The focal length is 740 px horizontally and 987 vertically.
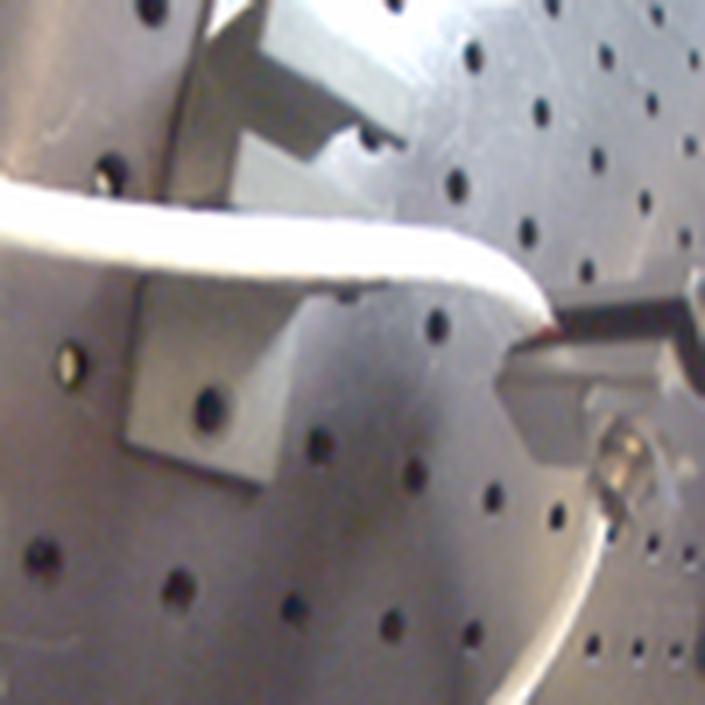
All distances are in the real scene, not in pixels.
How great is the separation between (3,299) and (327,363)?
2.33 inches

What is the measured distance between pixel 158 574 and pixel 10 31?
70mm

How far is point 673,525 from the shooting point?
20.8 centimetres

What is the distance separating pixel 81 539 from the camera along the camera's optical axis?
0.110 m

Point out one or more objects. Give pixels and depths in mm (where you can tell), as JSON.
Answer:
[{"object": "black perforated table", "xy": [24, 623], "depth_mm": 105}, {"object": "single white cable", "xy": [306, 257]}]

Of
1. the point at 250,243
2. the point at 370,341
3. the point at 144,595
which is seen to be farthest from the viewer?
the point at 370,341

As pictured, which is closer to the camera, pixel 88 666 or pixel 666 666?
pixel 88 666

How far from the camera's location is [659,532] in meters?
0.206

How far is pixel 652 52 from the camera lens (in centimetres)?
20.1

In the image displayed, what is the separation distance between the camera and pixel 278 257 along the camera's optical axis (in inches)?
3.71

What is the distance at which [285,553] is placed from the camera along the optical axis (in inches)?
5.21

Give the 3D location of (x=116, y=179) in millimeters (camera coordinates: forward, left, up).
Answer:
(127, 42, 23)

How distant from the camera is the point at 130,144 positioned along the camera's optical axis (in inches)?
4.52

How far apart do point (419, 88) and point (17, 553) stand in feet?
0.333

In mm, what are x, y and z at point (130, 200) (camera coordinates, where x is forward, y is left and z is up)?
(118, 37, 19)

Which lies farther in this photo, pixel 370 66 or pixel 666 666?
pixel 666 666

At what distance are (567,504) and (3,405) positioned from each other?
0.434ft

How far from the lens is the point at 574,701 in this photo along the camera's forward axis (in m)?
0.182
